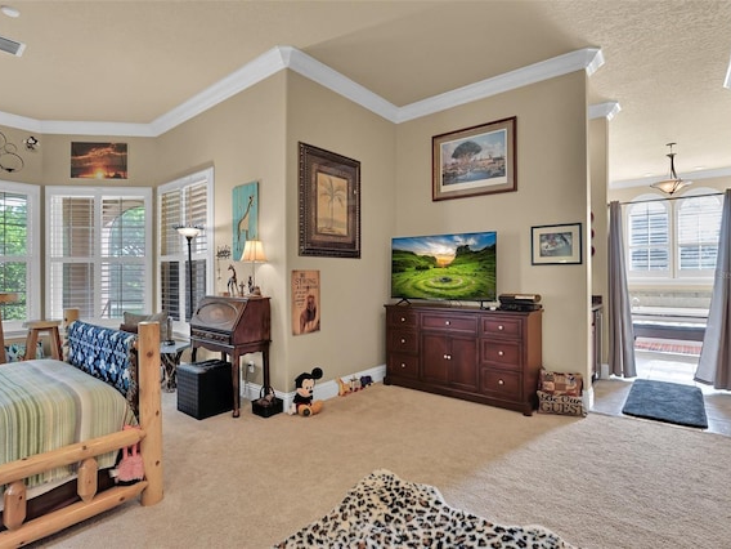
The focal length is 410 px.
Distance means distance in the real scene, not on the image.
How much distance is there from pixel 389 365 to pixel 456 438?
1.54 m

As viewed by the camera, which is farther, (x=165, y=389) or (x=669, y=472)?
(x=165, y=389)

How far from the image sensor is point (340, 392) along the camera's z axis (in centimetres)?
400

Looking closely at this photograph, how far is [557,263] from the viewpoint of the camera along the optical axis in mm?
3762

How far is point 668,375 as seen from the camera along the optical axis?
4.98 m

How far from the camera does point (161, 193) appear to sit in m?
5.08

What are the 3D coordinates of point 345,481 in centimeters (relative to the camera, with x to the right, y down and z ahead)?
(-12, 120, 236)

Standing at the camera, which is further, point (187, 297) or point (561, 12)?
point (187, 297)

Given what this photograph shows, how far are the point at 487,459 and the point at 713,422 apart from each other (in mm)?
2183

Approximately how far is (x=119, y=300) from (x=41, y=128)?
2308mm

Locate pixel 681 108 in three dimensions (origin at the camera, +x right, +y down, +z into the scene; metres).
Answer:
(3.62, -1.90, 4.80)

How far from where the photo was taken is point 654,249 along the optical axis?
27.1 ft

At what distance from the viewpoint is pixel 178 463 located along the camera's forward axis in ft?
8.37

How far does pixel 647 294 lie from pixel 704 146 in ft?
10.1

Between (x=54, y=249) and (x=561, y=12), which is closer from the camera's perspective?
(x=561, y=12)

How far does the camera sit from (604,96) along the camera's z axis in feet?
14.5

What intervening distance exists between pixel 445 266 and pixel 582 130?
1691 millimetres

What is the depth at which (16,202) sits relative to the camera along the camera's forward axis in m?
4.75

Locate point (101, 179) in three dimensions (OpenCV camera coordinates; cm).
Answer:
(-337, -120, 506)

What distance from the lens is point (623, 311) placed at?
481cm

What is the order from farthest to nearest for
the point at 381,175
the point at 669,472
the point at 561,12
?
the point at 381,175
the point at 561,12
the point at 669,472

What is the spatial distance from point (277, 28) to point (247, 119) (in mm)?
990

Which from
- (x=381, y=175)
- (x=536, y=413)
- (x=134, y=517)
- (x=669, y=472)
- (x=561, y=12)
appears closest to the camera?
(x=134, y=517)
